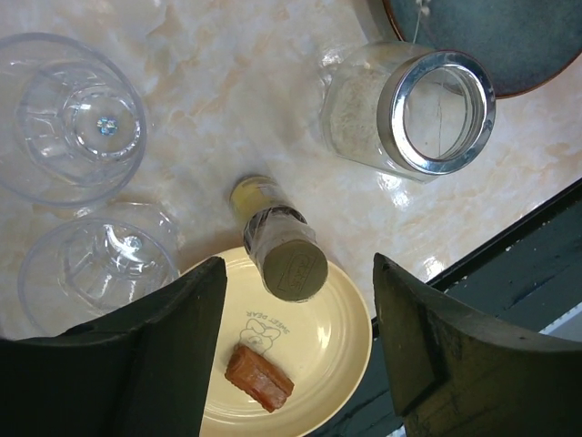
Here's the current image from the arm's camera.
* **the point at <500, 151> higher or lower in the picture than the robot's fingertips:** higher
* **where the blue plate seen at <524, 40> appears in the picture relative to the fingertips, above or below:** above
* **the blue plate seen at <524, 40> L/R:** right
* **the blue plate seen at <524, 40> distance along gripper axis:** 22 cm
